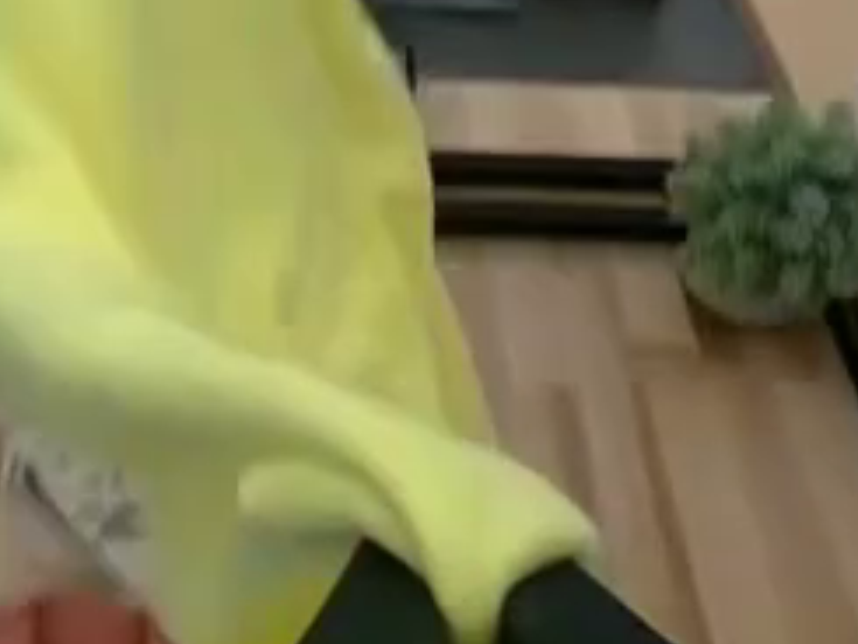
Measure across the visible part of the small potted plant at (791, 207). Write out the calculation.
Real size ≈ 13.3 cm
Opposite edges: (777, 104), (807, 315)
Size in the image = √((807 − 777)² + (315 − 104)²) = 213 px
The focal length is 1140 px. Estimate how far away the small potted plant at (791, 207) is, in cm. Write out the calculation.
Depth = focal length × real size / size in the image = 1140 × 13.3 / 213 = 71.2 cm
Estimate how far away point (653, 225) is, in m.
0.819
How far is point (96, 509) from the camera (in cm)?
63.1
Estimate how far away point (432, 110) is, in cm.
89.6
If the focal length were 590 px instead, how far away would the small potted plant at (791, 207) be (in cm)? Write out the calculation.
Depth = focal length × real size / size in the image = 590 × 13.3 / 213 = 36.8 cm
